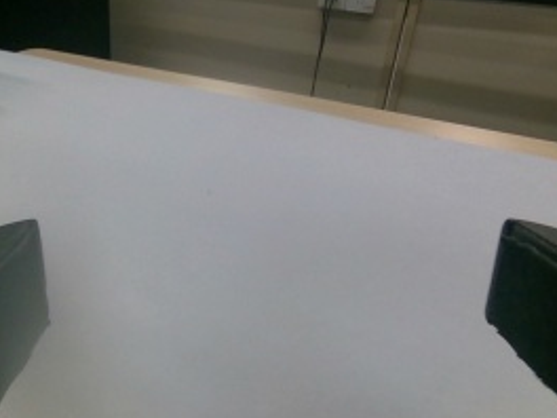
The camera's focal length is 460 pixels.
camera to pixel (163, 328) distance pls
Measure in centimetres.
Looks like 21.6 cm.
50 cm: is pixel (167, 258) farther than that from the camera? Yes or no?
no
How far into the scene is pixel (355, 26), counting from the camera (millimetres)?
1414 mm, roughly.
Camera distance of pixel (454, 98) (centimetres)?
146.0 cm, roughly.
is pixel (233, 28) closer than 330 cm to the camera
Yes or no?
yes
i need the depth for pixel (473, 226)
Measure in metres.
About 0.317 m from the camera.
